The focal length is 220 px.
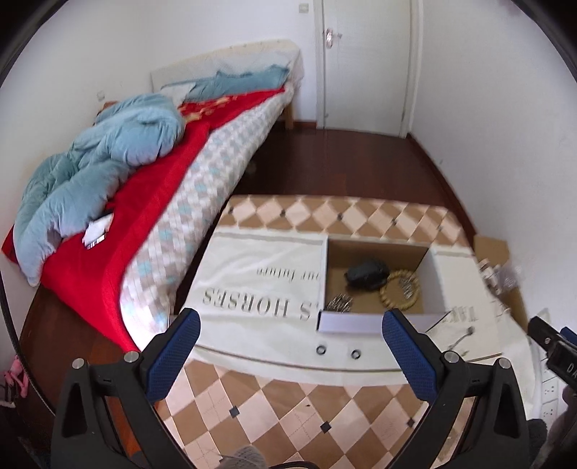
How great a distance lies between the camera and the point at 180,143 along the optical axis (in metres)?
0.666

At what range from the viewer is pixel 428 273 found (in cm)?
30.5

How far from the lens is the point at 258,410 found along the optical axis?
0.228 meters

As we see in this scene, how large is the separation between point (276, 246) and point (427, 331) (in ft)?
0.999

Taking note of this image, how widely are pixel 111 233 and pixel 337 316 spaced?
19.56 inches

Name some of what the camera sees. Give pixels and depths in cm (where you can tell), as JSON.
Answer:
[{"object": "wooden bead bracelet", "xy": [399, 290]}, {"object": "silver chain", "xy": [339, 303]}, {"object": "white printed cloth", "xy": [260, 289], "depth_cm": 35.3}, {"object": "black band", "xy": [366, 274]}, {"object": "checkered tablecloth", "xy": [289, 408], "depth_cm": 23.0}, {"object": "open cardboard box", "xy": [429, 265], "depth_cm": 30.2}]

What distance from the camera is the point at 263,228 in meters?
0.444

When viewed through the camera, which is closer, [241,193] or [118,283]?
[118,283]

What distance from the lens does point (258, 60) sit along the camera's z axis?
1.429 meters

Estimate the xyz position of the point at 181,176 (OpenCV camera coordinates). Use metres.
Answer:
(-0.302, -0.190, 0.543)

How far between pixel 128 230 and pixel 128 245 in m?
0.049

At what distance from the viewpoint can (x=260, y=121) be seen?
36.85 inches

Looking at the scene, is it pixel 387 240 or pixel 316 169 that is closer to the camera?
pixel 387 240

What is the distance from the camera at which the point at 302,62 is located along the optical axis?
147.7 centimetres

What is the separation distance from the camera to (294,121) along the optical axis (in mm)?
1980

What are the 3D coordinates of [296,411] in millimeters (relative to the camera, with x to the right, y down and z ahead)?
(8, 214, 226)

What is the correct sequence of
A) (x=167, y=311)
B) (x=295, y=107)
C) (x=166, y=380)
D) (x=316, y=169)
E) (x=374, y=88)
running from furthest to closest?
(x=295, y=107) > (x=374, y=88) > (x=316, y=169) > (x=167, y=311) > (x=166, y=380)

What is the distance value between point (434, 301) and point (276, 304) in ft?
0.801
